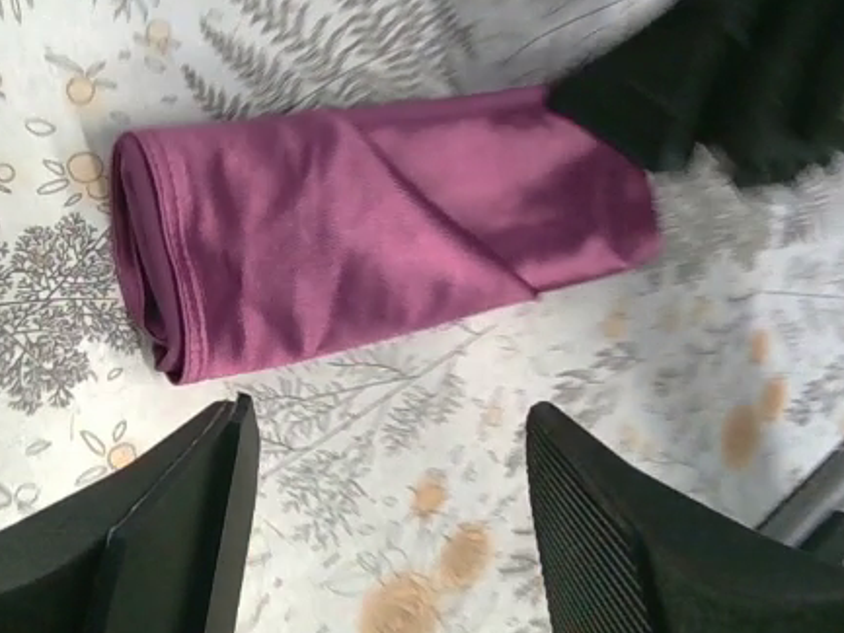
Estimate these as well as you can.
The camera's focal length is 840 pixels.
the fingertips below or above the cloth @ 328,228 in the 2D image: below
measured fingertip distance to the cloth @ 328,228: 16 cm
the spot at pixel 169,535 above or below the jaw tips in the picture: below
